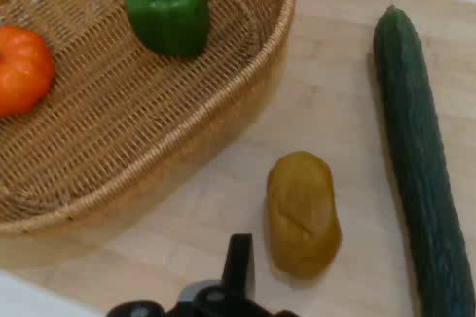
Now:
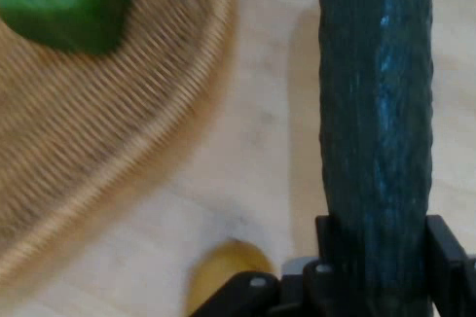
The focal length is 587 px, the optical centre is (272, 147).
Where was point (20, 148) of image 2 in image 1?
[128, 119]
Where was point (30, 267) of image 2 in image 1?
[133, 204]
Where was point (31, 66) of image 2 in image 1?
[136, 68]
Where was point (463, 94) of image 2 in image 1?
[456, 61]
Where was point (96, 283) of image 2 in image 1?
[186, 210]
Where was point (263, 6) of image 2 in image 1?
[304, 22]
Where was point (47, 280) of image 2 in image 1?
[147, 212]
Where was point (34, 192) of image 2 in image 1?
[139, 147]
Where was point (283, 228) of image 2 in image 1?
[330, 159]
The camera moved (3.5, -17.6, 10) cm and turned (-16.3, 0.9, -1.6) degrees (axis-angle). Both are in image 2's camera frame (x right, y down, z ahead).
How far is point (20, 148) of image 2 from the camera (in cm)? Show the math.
In image 1: (128, 119)
Lens distortion: small
Corrected for the turn = (128, 119) rotated by (16.3, -0.9, 1.6) degrees = (113, -60)
Disparity in y = -60 - 148 = -208 px
Pixels from centre = -60 - 147 = -207 px
Depth = (focal length * move down - pixels from centre * move ahead) / disparity = (587 * (-17.6) - (-207) * 10) / (-208) = (-10331.2 - (-2070)) / (-208) = -8261.2 / (-208) = 39.7 cm
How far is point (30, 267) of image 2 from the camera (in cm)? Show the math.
In image 1: (133, 204)
Lens distortion: small
Corrected for the turn = (133, 204) rotated by (16.3, -0.9, 1.6) degrees = (122, 31)
Disparity in y = 31 - 267 = -236 px
Pixels from centre = 31 - 147 = -116 px
Depth = (focal length * move down - pixels from centre * move ahead) / disparity = (587 * (-17.6) - (-116) * 10) / (-236) = (-10331.2 - (-1160)) / (-236) = -9171.2 / (-236) = 38.9 cm
